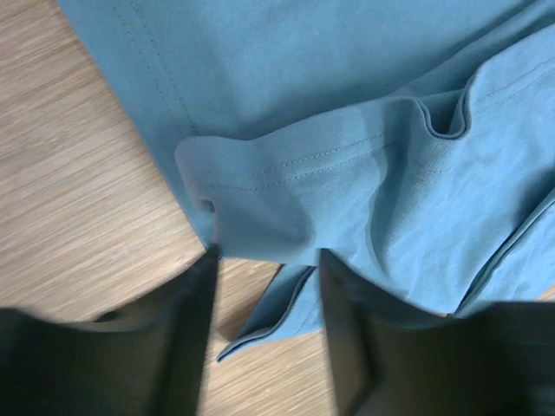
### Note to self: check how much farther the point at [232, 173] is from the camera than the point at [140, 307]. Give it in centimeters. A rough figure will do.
6cm

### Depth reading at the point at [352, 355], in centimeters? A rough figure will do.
8cm

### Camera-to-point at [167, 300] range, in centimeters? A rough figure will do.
9cm

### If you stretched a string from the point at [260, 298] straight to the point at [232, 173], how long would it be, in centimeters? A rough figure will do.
11cm

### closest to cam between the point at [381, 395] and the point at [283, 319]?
the point at [381, 395]

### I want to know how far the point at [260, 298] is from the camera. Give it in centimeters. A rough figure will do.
23cm

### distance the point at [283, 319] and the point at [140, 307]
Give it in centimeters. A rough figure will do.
14cm

